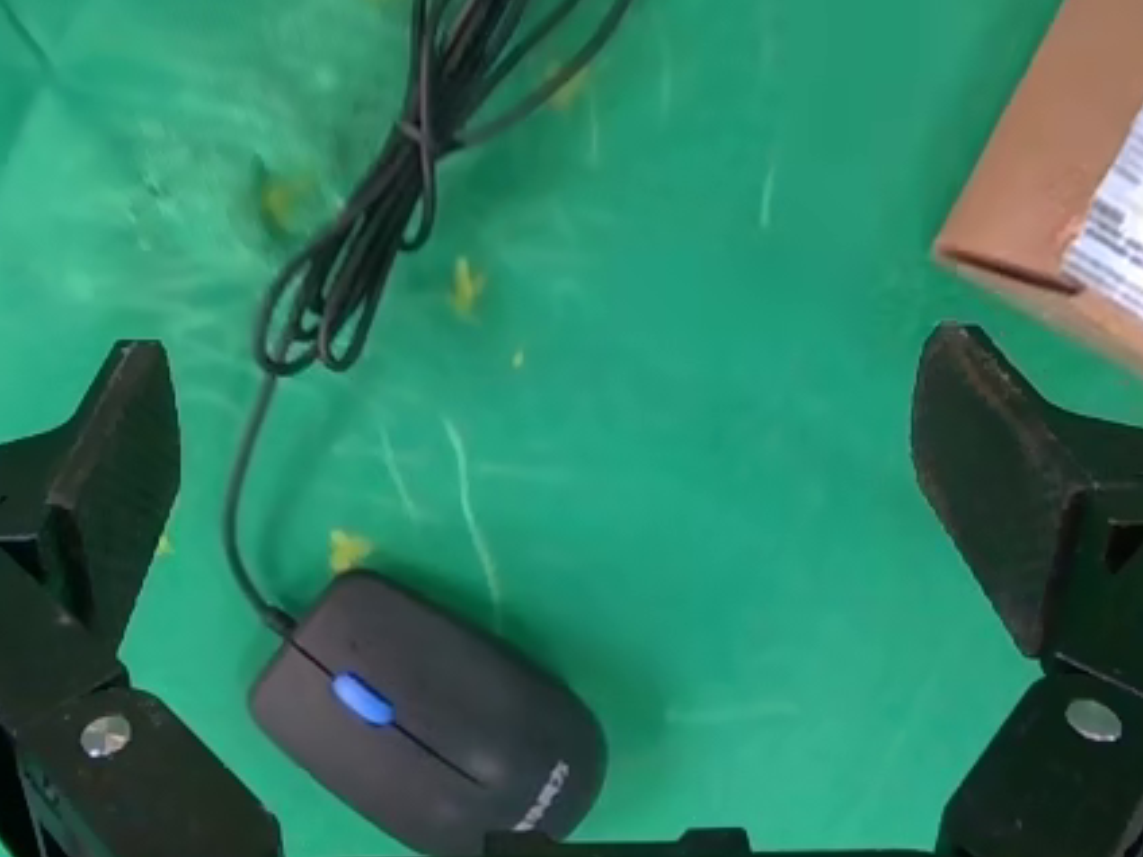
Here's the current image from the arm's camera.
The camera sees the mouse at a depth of 28 cm.
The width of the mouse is 5 cm.
